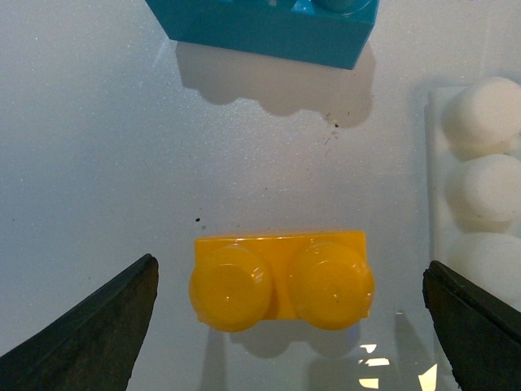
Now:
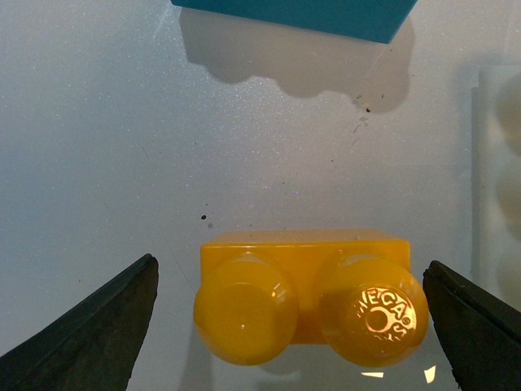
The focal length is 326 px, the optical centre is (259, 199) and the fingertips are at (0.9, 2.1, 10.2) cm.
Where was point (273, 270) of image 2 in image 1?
[253, 256]
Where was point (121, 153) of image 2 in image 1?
[125, 166]
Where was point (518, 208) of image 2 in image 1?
[463, 205]
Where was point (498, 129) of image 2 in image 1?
[444, 140]
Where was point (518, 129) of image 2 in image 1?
[460, 140]
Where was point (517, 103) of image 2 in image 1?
[459, 118]
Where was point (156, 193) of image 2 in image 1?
[156, 200]
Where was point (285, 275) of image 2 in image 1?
[263, 261]
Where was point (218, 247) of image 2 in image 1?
[209, 240]
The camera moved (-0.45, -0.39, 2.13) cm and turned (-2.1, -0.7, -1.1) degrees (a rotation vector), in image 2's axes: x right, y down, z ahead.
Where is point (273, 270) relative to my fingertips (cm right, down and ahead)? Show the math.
In image 1: (253, 256)
Lens distortion: small
With the camera's turn undone = (253, 256) rotated by (2.1, 0.7, 1.1) degrees = (256, 244)
Shift in y = 244 - 270 = -26 px
Pixels from centre = 244 - 199 = 45 px
Depth = (focal length * move down - pixels from centre * move ahead) / shift = (326 * (-0.39) - 45 * 2.13) / (-26) = (-127.14 - 95.85) / (-26) = -222.99 / (-26) = 8.6 cm
Right of the camera = (x - centre x) * depth / focal length = (273 - 259) * 8.6 / 326 = 0.4 cm
Down from the camera = (y - centre y) * depth / focal length = (270 - 199) * 8.6 / 326 = 1.9 cm
Offset = (right, down, depth) - fingertips = (0.4, 1.9, 8.6) - (0.9, 2.1, 10.2) = (-0.5, -0.2, -1.6) cm
Between the fingers? maybe
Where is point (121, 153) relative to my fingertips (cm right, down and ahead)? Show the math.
In image 1: (125, 166)
Lens distortion: small
With the camera's turn undone = (125, 166) rotated by (2.1, 0.7, 1.1) degrees = (130, 152)
Shift in x = 130 - 121 = 9 px, too small to triangulate
Depth ≈ 14.1 cm
Right of the camera = (x - centre x) * depth / focal length = (121 - 259) * 14.1 / 326 = -6.0 cm
Down from the camera = (y - centre y) * depth / focal length = (153 - 199) * 14.1 / 326 = -2.0 cm
Offset = (right, down, depth) - fingertips = (-6.0, -2.0, 14.1) - (0.9, 2.1, 10.2) = (-6.9, -4.1, 3.9) cm
Between the fingers? no
